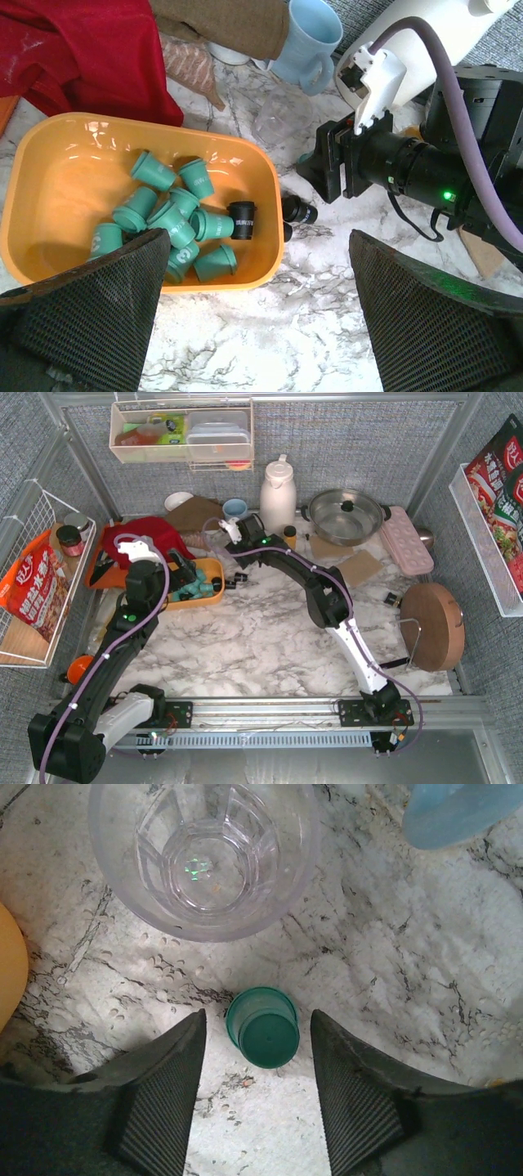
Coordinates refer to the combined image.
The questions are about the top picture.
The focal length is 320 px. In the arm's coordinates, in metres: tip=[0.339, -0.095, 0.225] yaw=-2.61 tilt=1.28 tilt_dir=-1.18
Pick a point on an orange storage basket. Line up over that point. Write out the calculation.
Orange storage basket: pixel (273, 214)
Going straight down, the gripper lands at: (171, 280)
Error right in the image ≈ 0.098 m
Error up in the image ≈ 0.072 m
Image right, in the arm's axes = (cos(yaw), sin(yaw)) = (cos(-2.61), sin(-2.61)) = (-0.862, -0.507)
Image up, in the arm's axes = (-sin(yaw), cos(yaw)) = (0.507, -0.862)
Move = error right × image right + error up × image up = 0.098 × (-0.862, -0.507) + 0.072 × (0.507, -0.862) = (-0.048, -0.112) m
Goal = tip + move = (0.339, -0.095) + (-0.048, -0.112) = (0.291, -0.207) m
Length of the move = √((-0.048)² + (-0.112)²) = 0.122 m
Already lined up (within 0.02 m)? 0.122 ≥ 0.02, so no
